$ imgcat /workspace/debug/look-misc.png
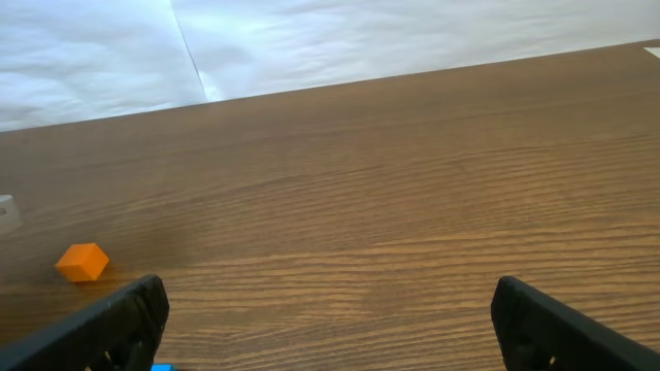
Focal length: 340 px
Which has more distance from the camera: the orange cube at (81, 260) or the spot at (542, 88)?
The spot at (542, 88).
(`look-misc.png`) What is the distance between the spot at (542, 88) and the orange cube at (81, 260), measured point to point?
62.9 centimetres.
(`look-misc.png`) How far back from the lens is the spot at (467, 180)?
36.9 centimetres.
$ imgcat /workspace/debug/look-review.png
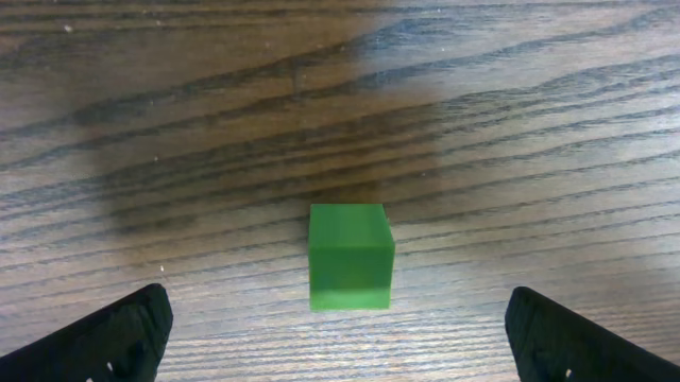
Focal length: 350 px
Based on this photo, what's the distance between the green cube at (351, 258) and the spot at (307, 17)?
7.1 centimetres.
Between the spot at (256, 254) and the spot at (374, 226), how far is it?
4.9 centimetres.
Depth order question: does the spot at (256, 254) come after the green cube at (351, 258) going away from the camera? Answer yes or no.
Yes.
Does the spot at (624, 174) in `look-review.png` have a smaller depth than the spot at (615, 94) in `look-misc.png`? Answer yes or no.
Yes.
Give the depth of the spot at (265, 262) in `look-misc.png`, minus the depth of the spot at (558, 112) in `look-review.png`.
20.6 centimetres.
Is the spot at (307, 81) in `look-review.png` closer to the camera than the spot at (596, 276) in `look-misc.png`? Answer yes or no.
Yes.
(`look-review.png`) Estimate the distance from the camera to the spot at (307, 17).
9.9 centimetres.
